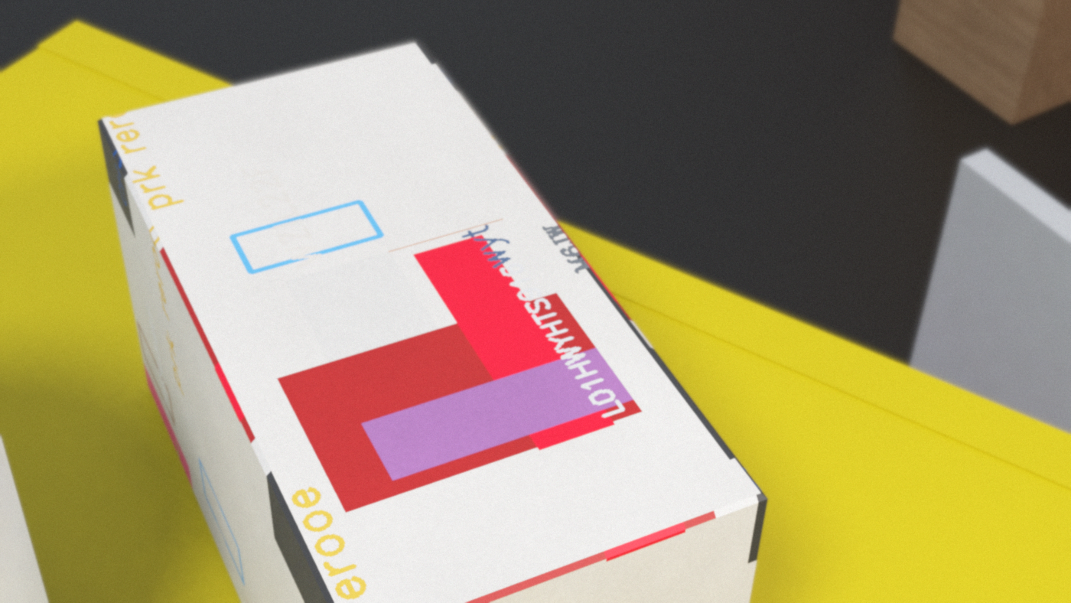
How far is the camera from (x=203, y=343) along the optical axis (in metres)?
0.254

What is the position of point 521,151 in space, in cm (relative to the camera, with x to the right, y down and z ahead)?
(-2.2, -22.9, 252.1)

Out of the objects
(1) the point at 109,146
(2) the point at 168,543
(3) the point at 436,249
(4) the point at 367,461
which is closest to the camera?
(4) the point at 367,461

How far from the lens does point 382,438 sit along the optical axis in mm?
240

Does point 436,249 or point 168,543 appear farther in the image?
point 168,543

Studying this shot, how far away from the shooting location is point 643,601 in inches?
9.30

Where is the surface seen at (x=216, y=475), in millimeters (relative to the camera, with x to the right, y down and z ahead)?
(-55, 30, 283)

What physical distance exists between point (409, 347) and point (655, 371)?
0.125 ft

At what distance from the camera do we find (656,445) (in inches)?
9.44

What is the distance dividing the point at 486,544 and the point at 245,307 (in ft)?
0.201

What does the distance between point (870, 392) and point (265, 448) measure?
15.4cm

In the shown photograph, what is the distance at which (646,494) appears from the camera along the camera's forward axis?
23.3 cm

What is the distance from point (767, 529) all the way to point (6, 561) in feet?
0.481

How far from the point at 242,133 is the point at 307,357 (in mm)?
59

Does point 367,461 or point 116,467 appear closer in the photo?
point 367,461

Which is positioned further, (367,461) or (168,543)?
(168,543)

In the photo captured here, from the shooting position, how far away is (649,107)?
2615mm

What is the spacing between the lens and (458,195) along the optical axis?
0.925ft

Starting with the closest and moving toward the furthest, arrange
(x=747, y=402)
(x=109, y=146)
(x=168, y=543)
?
(x=109, y=146), (x=168, y=543), (x=747, y=402)

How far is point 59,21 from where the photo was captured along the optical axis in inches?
108.59

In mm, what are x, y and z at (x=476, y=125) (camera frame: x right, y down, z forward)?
(-11, -32, 297)

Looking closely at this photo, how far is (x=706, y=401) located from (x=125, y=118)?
13.1cm

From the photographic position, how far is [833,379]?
0.349 metres
